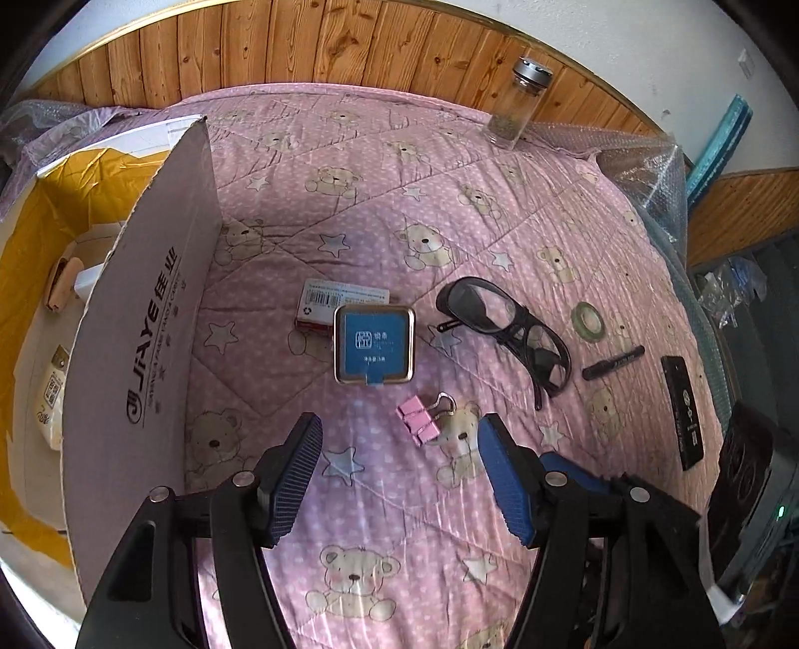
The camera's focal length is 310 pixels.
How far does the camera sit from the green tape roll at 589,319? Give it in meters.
0.303 meters

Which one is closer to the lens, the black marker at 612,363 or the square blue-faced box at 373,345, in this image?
the square blue-faced box

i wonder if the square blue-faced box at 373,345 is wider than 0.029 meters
yes

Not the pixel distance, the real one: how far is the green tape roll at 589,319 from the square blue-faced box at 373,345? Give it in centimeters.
26.5 centimeters

